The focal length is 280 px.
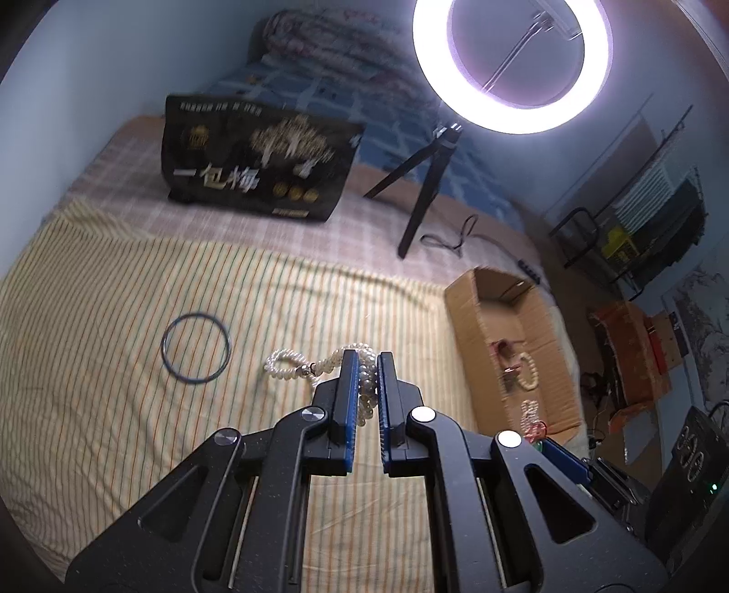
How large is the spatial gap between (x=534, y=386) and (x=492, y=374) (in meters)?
0.16

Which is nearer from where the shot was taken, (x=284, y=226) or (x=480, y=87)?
(x=480, y=87)

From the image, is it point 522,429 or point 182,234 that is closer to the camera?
point 182,234

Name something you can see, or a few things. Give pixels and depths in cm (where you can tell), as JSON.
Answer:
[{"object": "twisted multi-strand pearl necklace", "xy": [300, 367]}, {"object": "thin dark bangle", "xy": [196, 349]}, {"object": "glowing ring light", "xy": [510, 63]}, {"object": "glossy black snack bag", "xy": [259, 159], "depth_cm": 28.6}]

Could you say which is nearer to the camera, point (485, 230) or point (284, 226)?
point (284, 226)

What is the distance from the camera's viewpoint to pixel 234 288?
0.887 feet

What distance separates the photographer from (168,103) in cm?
19.6

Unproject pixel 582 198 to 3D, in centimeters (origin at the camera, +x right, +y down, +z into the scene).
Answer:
(175.9, -72.1, 168.7)

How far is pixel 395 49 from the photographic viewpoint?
2.340 ft

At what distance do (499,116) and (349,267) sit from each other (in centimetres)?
27.1

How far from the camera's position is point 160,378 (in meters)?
0.19

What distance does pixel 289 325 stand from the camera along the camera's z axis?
27.9cm

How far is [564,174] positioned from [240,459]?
2314 millimetres

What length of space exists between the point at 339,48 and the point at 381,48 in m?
0.15

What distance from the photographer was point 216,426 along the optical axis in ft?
0.64

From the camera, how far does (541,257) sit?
4.850ft

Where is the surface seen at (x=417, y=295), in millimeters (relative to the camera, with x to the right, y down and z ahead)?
(68, 10, 366)

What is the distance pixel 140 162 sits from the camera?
0.30 metres
